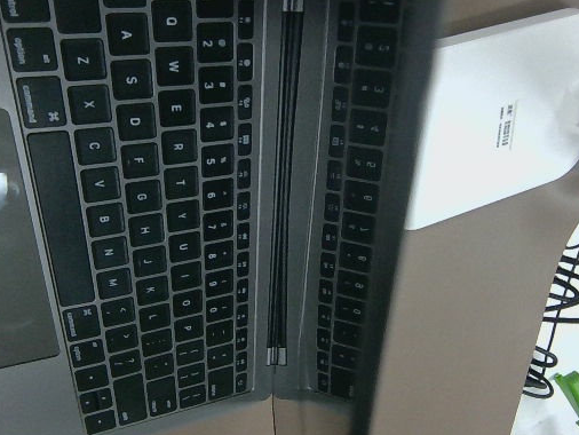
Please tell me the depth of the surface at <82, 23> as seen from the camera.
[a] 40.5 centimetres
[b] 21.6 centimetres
b
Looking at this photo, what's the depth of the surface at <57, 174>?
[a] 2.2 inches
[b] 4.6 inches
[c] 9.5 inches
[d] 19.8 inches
c
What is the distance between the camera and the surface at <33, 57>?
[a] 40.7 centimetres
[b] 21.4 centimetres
b
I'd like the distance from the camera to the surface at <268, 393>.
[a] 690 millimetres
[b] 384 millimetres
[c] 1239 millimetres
b
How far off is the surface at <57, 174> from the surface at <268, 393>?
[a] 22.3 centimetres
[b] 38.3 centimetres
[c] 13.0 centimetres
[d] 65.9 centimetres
a
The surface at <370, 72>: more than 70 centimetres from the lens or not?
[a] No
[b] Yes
a
